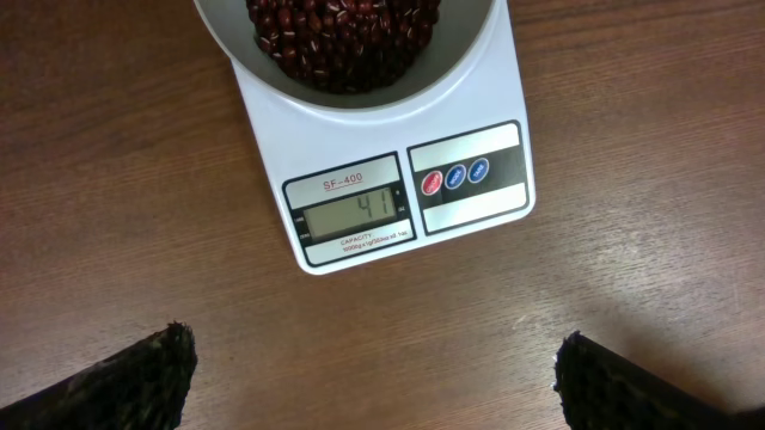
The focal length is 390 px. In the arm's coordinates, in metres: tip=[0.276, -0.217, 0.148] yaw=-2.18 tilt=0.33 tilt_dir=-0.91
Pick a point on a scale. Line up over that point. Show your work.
Scale: at (402, 177)
Spot straight below the gripper: (358, 238)
Gap right in the image ≈ 0.025 m
Gap up in the image ≈ 0.037 m
Image right, in the arm's axes = (cos(yaw), sin(yaw)) = (cos(-2.18), sin(-2.18)) = (-0.572, -0.820)
Image up, in the arm's axes = (-sin(yaw), cos(yaw)) = (0.820, -0.572)
Move = gap right * image right + gap up * image up = 0.025 * (-0.572, -0.820) + 0.037 * (0.820, -0.572) = (0.016, -0.042) m
Target = tip + move = (0.276, -0.217) + (0.016, -0.042) = (0.292, -0.259) m
Length of the move = sqrt(0.016^2 + (-0.042)^2) = 0.045 m
Lined up to begin with (within 0.02 m)? 0.045 >= 0.02, so no
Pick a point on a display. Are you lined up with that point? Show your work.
Display: at (367, 209)
Spot straight below the gripper: (358, 238)
Gap right in the image ≈ 0.005 m
Gap up in the image ≈ 0.018 m
Image right, in the arm's axes = (cos(yaw), sin(yaw)) = (cos(-2.18), sin(-2.18)) = (-0.572, -0.820)
Image up, in the arm's axes = (-sin(yaw), cos(yaw)) = (0.820, -0.572)
Move = gap right * image right + gap up * image up = 0.005 * (-0.572, -0.820) + 0.018 * (0.820, -0.572) = (0.012, -0.014) m
Target = tip + move = (0.276, -0.217) + (0.012, -0.014) = (0.288, -0.231) m
Length of the move = sqrt(0.012^2 + (-0.014)^2) = 0.018 m
Lined up (within 0.02 m)? 0.018 < 0.02, so yes
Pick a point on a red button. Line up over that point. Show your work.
Red button: at (434, 179)
Spot straight below the gripper: (358, 238)
Gap right in the image ≈ 0.044 m
Gap up in the image ≈ 0.036 m
Image right, in the arm's axes = (cos(yaw), sin(yaw)) = (cos(-2.18), sin(-2.18)) = (-0.572, -0.820)
Image up, in the arm's axes = (-sin(yaw), cos(yaw)) = (0.820, -0.572)
Move = gap right * image right + gap up * image up = 0.044 * (-0.572, -0.820) + 0.036 * (0.820, -0.572) = (0.004, -0.057) m
Target = tip + move = (0.276, -0.217) + (0.004, -0.057) = (0.280, -0.274) m
Length of the move = sqrt(0.004^2 + (-0.057)^2) = 0.057 m
Lined up to begin with (within 0.02 m)? 0.057 >= 0.02, so no
